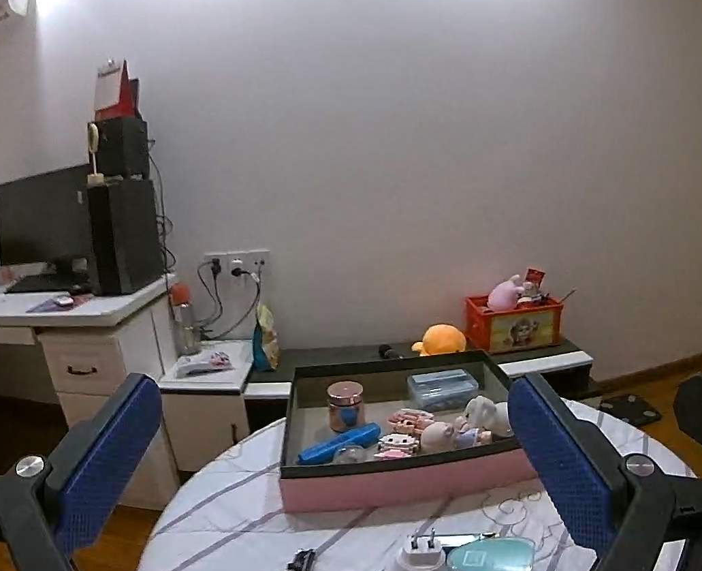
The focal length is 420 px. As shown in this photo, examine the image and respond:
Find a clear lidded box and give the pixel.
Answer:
(442, 388)

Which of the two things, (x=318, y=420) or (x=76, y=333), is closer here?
(x=318, y=420)

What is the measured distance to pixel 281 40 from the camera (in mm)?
1326

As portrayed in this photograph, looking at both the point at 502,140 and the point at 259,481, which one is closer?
the point at 259,481

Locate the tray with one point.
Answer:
(396,480)

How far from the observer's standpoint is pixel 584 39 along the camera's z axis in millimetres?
1346

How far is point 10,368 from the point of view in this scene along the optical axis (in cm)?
163.0

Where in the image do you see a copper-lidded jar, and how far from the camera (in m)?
(344, 404), 0.489 m

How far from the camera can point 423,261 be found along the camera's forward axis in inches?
60.01

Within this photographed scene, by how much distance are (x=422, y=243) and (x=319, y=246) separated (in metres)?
0.373

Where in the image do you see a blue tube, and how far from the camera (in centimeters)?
[339,443], 45.4 centimeters

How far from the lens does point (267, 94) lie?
137.0cm

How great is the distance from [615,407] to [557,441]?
75.24 inches

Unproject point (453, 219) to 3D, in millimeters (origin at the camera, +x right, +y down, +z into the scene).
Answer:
(378, -237, 1495)

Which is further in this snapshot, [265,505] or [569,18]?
[569,18]

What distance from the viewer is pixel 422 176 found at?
1.456 meters

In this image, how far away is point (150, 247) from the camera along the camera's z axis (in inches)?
52.24

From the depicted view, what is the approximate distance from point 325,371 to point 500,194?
3.864 ft

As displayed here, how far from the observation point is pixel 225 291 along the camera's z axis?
4.942 ft

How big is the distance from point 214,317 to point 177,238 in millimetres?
332

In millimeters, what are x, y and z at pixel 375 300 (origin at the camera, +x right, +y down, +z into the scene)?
(90, 57, 1550)
